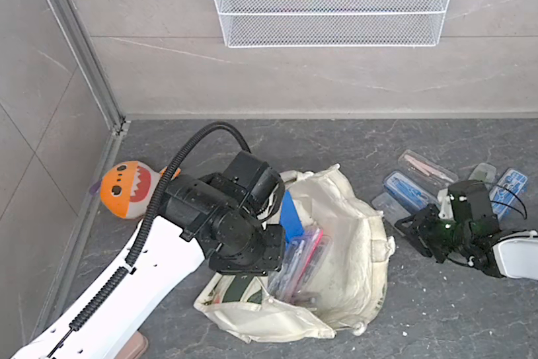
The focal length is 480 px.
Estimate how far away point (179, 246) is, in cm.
47.0
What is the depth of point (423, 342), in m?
0.88
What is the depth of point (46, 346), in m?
0.42
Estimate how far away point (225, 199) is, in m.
0.51
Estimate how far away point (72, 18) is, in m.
1.01
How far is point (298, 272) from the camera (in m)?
0.90
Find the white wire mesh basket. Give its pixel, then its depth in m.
(327, 8), 1.024 m
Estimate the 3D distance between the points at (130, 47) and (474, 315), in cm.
93.4
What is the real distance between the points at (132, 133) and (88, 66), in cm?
18.7
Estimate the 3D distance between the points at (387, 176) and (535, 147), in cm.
38.5
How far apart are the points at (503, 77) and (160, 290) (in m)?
0.99
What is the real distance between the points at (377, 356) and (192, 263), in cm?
49.6
